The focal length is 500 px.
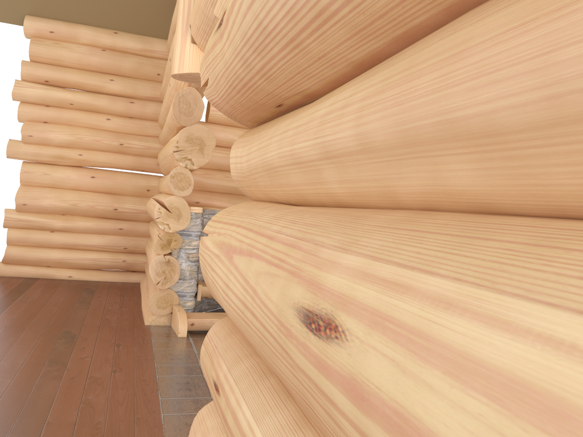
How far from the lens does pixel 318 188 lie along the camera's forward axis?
1225mm

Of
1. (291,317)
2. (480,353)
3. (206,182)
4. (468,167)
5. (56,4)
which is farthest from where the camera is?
(56,4)

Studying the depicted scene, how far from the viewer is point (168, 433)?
11.3 feet

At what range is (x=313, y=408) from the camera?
2.58 feet

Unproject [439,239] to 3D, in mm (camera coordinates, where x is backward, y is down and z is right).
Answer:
(-623, 26, 182)

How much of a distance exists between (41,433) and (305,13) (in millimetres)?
3308

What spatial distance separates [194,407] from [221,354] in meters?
2.51

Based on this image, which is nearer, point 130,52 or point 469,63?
point 469,63

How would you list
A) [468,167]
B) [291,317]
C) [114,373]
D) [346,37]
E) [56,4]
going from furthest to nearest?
[56,4]
[114,373]
[346,37]
[291,317]
[468,167]

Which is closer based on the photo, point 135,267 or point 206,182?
point 206,182

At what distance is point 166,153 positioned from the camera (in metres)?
6.69

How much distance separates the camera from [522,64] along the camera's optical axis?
1.77ft

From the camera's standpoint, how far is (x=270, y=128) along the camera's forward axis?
1.68 meters

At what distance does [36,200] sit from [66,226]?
2.11 feet

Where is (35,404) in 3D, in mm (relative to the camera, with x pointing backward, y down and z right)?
(-3693, 1364, -1872)

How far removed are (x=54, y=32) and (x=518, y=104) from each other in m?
9.42

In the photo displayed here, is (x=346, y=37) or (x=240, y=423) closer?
(x=346, y=37)

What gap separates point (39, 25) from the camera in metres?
8.35

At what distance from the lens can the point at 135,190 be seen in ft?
29.7

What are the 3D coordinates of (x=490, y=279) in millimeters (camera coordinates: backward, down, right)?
(-483, 58, 190)

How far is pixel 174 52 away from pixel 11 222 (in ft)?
19.6

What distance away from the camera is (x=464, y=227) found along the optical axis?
63cm

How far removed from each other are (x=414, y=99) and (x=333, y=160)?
35 cm
